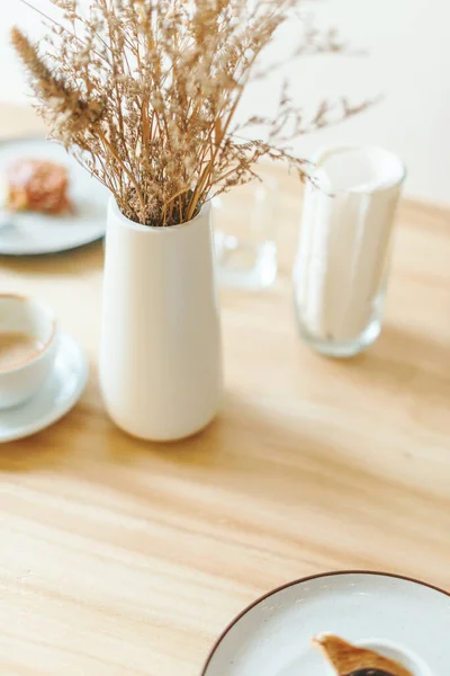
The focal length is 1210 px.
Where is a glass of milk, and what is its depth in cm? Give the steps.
Position in the image: (345, 247)
Edges: (332, 355), (359, 148)
Span in the image = √((359 - 332)² + (355 - 148)²) = 209 px
Real span ≈ 17.5 cm
Distance = focal length × real span / span in the image = 1210 × 17.5 / 209 = 101.3 cm
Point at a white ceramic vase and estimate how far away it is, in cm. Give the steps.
Position in the image: (161, 328)
Edges: (159, 229), (163, 438)
Span in the image = √((163 - 159)² + (438 - 229)²) = 209 px
Real span ≈ 15.6 cm
Distance = focal length × real span / span in the image = 1210 × 15.6 / 209 = 90.3 cm
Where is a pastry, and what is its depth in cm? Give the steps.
Position in the image: (37, 186)
Edges: (7, 178), (68, 196)
Span in the image = √((68 - 7)² + (196 - 178)²) = 64 px
Real span ≈ 6.2 cm
Distance = focal length × real span / span in the image = 1210 × 6.2 / 64 = 117.2 cm
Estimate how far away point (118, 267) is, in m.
0.881
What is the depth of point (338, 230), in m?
0.988
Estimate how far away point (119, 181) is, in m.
0.845
